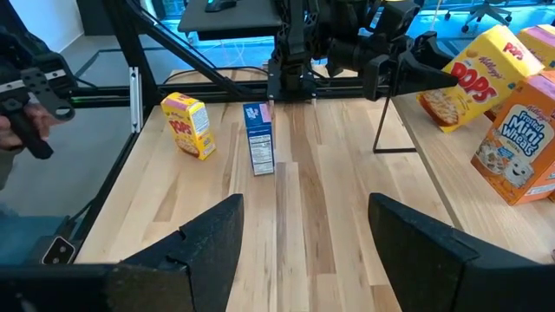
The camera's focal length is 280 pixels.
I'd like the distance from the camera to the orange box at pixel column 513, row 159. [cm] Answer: 29.6 cm
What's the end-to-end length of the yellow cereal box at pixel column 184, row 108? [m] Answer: 0.139 m
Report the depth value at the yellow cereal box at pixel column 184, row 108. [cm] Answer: 50.3 cm
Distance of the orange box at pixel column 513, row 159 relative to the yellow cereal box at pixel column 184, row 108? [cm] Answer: 47.8 cm
